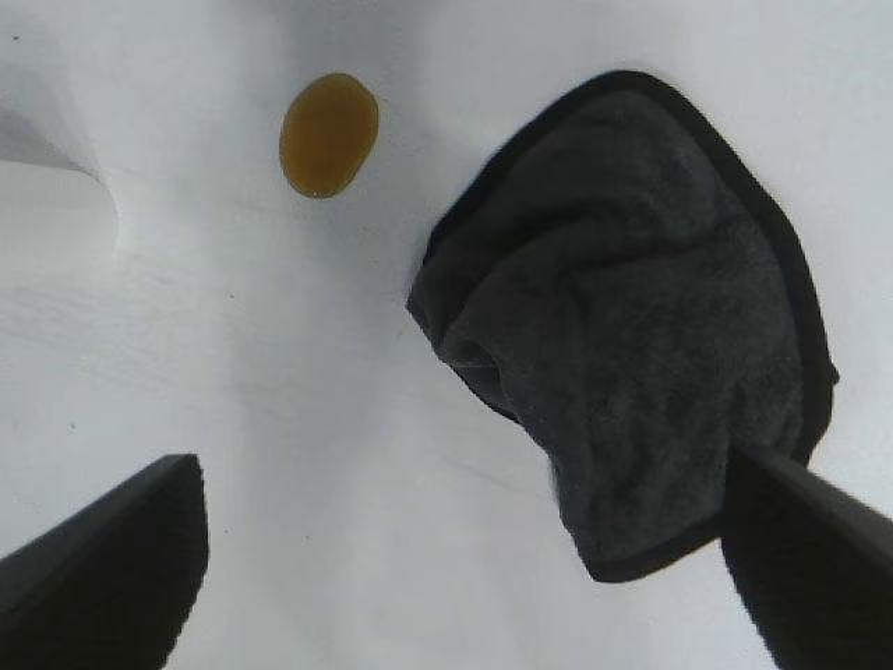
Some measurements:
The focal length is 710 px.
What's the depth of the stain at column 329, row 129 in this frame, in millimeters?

308 millimeters

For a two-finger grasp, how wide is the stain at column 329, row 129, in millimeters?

42 millimeters

